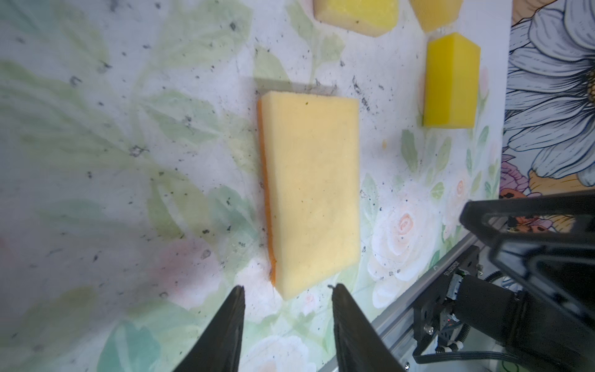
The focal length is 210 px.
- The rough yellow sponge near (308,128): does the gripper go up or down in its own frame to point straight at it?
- Up.
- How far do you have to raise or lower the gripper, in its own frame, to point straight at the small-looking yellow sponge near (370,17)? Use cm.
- Up: 11.7 centimetres.
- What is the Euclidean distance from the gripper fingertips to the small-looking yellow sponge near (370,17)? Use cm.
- 17.9 centimetres.
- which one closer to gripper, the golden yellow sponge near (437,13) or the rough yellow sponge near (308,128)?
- The rough yellow sponge.
